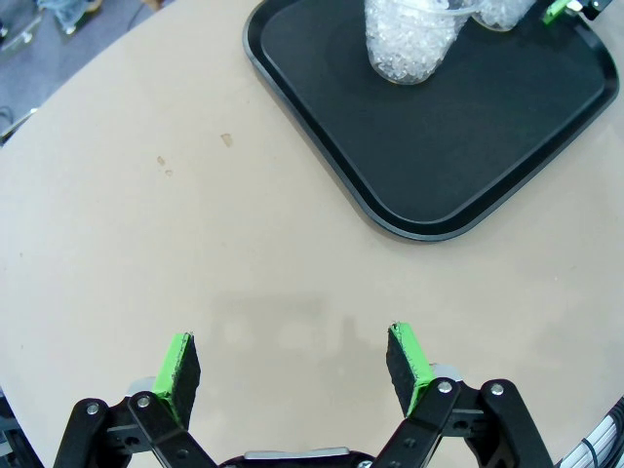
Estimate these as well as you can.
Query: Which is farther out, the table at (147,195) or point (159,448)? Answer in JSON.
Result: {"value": "table at (147,195)"}
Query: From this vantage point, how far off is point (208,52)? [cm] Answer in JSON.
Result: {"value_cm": 27.4}
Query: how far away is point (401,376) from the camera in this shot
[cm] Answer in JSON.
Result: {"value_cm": 11.5}
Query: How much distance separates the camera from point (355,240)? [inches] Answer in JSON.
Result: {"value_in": 9.8}
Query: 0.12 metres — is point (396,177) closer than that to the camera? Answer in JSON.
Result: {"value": false}
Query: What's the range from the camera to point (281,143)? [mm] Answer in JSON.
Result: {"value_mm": 260}
